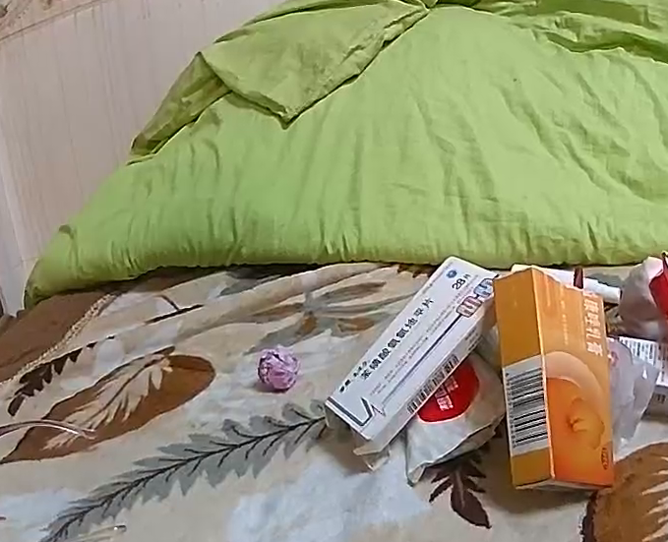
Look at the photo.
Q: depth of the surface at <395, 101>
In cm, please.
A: About 69.1 centimetres.
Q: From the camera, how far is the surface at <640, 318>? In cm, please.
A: The depth is 38.2 centimetres.
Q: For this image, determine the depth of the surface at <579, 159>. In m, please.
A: It's about 0.659 metres away.
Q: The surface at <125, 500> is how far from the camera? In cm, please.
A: 30.4 centimetres from the camera.
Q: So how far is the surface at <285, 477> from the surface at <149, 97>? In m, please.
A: My estimate is 0.912 metres.
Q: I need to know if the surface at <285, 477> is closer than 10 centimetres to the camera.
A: No.
